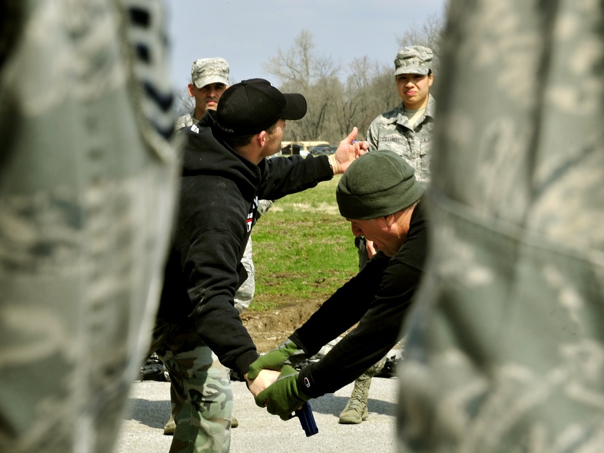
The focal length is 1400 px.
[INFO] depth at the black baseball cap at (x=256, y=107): 431 centimetres
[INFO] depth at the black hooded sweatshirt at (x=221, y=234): 404 centimetres
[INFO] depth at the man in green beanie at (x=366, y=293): 414 centimetres
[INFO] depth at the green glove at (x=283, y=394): 386 centimetres
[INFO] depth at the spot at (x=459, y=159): 227 centimetres
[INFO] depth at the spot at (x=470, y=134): 227 centimetres
